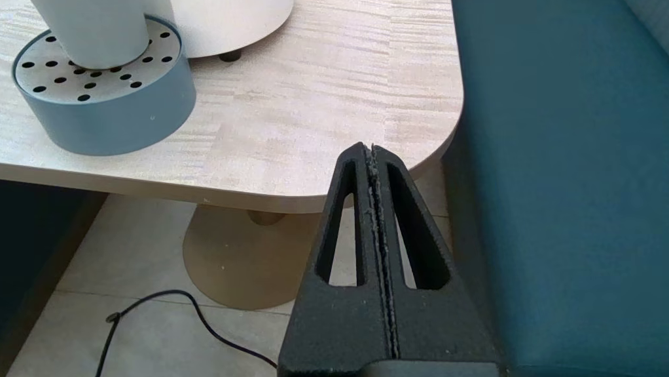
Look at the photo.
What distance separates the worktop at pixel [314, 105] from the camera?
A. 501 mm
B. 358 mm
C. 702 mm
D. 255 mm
B
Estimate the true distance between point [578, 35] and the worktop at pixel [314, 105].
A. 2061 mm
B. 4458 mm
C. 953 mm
C
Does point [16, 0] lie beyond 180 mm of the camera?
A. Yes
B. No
A
